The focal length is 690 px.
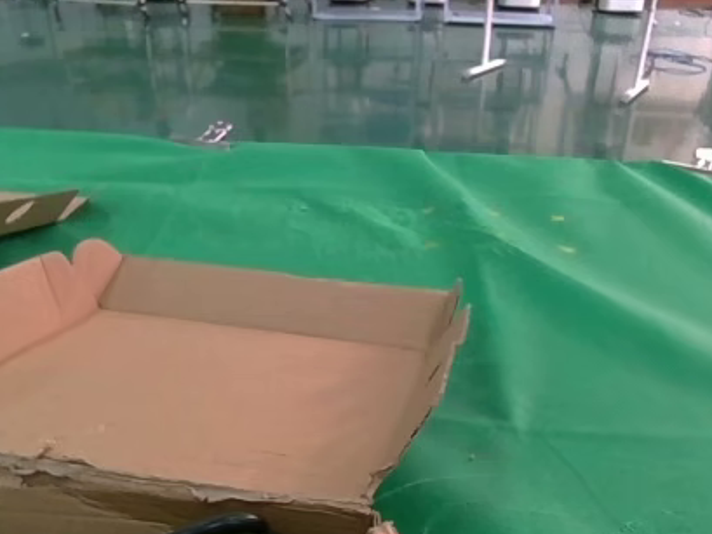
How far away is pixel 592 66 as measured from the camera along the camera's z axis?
11.842ft

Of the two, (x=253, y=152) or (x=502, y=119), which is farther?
(x=502, y=119)

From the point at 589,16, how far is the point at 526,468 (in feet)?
15.514

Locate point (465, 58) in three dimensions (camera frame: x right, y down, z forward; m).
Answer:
(0.591, -1.121, 3.734)

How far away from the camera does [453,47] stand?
12.782ft

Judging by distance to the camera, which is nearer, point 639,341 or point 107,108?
point 639,341

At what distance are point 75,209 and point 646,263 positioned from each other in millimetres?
456

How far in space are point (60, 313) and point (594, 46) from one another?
4.034 meters

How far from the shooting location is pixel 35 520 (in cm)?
28.0

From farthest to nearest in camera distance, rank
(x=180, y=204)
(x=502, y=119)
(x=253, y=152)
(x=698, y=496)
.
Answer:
(x=502, y=119), (x=253, y=152), (x=180, y=204), (x=698, y=496)

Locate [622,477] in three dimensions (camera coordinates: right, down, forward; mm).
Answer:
(131, 103, 324)

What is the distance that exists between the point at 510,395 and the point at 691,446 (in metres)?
0.096

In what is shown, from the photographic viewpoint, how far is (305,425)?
1.062 feet

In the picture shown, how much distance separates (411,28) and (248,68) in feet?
3.873

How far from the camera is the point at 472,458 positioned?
0.337m

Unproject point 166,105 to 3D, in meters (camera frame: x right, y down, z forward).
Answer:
(-0.851, -0.724, 3.133)

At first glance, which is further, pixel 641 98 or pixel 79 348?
pixel 641 98

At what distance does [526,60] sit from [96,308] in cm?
360.4

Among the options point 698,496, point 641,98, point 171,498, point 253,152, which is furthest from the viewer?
point 641,98

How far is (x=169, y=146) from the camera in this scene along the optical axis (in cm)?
73.6

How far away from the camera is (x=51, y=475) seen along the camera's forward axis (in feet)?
0.924

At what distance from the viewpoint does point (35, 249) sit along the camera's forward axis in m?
0.523

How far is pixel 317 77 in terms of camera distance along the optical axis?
3.466 meters
